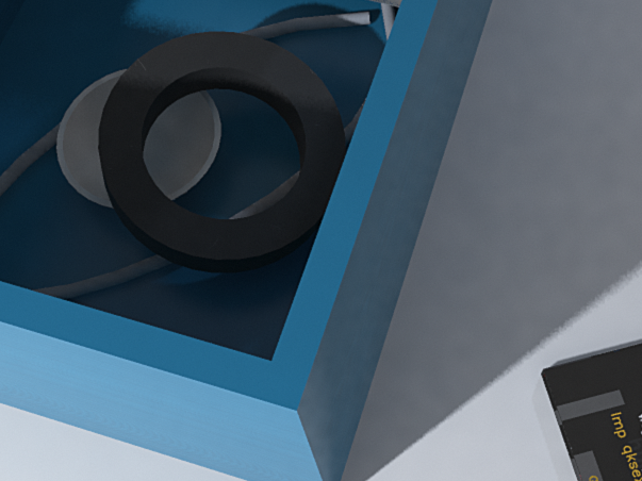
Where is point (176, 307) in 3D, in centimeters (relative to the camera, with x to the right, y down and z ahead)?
(-6.9, 3.2, 47.3)

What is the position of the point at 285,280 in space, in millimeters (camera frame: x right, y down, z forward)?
(-17, 19, 475)

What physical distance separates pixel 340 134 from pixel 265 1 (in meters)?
0.117

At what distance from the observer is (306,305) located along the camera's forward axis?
0.291 metres

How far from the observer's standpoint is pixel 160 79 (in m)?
0.464

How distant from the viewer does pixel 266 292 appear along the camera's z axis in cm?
47.3

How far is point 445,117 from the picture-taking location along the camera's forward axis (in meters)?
0.460

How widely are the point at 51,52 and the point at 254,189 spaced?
14.2cm

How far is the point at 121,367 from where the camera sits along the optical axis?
0.300m

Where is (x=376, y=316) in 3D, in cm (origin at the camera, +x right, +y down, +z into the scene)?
(2.3, 3.1, 40.3)

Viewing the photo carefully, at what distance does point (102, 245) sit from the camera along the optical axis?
1.606ft

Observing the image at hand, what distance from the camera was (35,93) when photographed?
0.529 metres

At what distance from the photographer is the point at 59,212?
1.636ft

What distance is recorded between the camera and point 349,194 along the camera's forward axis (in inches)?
11.99
